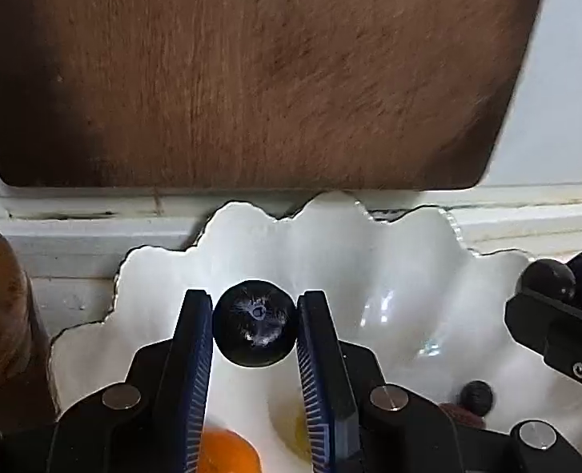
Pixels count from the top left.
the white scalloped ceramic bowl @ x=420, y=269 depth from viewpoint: 0.297 meters
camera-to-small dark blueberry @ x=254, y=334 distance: 0.117 meters
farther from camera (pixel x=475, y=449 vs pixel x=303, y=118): pixel x=303, y=118
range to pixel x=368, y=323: 0.301 meters
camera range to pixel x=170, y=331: 0.253 meters
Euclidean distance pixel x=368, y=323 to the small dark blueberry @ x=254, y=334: 0.196 meters
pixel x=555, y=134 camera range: 0.296 meters
